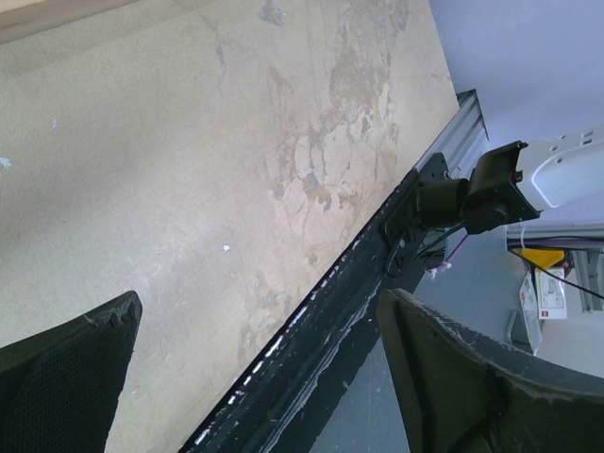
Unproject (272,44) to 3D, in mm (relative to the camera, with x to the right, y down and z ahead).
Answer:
(-29, -172, 385)

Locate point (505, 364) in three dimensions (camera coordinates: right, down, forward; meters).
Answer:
(0.041, 0.028, 0.082)

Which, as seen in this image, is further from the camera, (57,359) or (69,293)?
(69,293)

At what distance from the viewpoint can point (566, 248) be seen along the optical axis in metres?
0.80

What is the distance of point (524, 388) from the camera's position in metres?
0.07

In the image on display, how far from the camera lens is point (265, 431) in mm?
352

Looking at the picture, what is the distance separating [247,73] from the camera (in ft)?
1.18

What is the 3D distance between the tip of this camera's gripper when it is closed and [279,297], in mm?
235

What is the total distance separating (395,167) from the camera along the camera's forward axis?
538 millimetres

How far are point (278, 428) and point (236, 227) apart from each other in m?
0.18

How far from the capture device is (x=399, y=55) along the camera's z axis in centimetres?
55.7

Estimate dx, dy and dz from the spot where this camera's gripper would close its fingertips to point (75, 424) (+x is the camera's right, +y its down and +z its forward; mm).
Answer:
(-45, 24, -47)

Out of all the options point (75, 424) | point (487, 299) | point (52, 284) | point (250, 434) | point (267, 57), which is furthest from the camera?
point (487, 299)

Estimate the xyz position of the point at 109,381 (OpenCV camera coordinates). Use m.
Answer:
(-0.058, 0.047, 0.120)

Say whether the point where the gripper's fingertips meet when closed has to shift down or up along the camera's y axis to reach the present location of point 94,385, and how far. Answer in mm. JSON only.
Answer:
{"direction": "down", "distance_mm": 18}

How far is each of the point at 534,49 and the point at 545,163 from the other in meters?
0.33

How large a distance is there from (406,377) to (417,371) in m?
0.01

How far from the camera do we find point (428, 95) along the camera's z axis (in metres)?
0.62

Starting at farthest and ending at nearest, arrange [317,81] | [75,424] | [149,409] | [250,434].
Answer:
[317,81] > [250,434] > [149,409] > [75,424]

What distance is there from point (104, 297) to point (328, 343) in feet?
0.77

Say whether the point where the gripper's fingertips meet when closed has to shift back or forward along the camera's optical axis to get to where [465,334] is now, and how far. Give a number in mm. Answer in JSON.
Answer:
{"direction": "back", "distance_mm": 45}

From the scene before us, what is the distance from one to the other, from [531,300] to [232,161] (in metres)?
0.81

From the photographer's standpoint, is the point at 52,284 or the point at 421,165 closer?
the point at 52,284

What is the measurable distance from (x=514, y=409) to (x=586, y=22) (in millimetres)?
703

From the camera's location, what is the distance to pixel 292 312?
391 millimetres

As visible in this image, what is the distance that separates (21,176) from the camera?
23.1 cm
